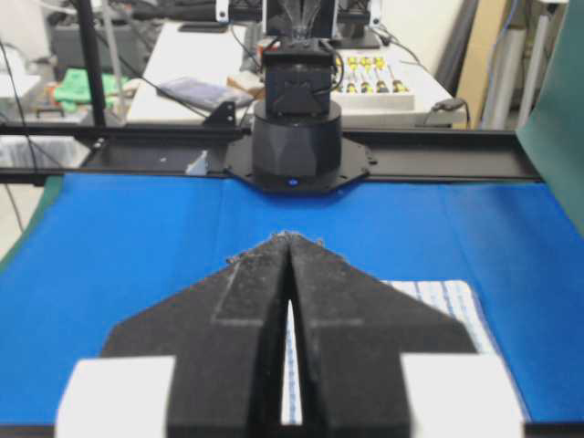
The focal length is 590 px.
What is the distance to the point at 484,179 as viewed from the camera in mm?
840

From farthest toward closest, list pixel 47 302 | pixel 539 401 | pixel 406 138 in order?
pixel 406 138, pixel 47 302, pixel 539 401

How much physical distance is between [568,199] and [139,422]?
0.783m

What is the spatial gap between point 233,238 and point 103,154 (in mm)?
322

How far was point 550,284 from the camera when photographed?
0.633 m

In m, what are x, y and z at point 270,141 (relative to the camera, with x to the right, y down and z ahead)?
(-0.024, -0.115, 0.798)

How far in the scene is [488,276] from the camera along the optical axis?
64.2 centimetres

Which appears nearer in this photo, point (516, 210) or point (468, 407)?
point (468, 407)

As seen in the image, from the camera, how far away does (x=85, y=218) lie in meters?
0.735

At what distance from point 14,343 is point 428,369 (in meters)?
0.541

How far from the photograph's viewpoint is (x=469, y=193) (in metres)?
0.803

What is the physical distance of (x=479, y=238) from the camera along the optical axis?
2.322ft

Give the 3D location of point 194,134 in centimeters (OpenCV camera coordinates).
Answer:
(-15.1, -14.9, 95.4)

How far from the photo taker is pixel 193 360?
0.268ft

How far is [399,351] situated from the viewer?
0.288ft

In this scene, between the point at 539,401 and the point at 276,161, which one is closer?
the point at 539,401

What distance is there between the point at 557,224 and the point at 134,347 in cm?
74.9

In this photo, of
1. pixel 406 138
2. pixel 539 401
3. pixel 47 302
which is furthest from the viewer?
pixel 406 138

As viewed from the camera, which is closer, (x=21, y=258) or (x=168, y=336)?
(x=168, y=336)

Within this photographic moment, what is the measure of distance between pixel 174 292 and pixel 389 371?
0.041 metres

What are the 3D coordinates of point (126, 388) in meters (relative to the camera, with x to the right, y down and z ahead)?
(-0.022, 0.022, 0.081)

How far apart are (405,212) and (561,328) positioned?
0.817 feet

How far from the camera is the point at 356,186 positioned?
81.6 centimetres
